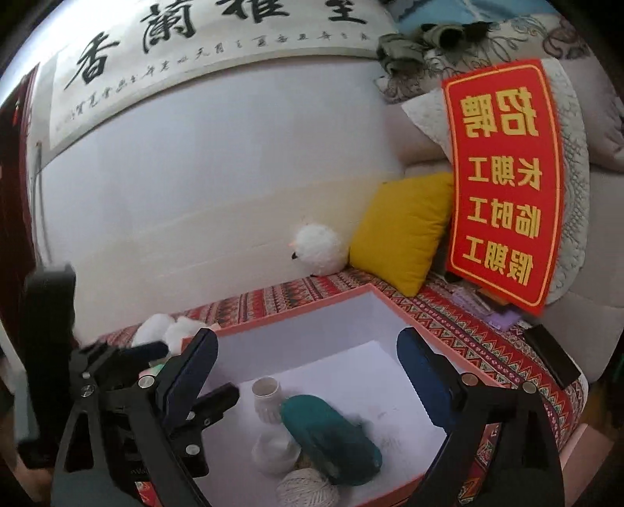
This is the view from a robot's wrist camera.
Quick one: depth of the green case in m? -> About 0.222 m.
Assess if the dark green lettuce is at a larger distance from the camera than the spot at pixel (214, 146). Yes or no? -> No dark green lettuce in this image.
